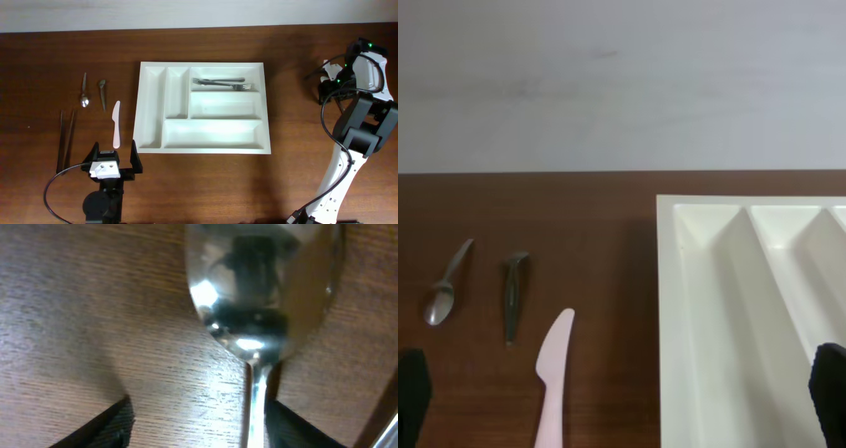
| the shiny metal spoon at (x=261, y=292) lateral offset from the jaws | 0.8 inches to the right |
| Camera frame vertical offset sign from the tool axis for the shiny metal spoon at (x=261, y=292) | up |
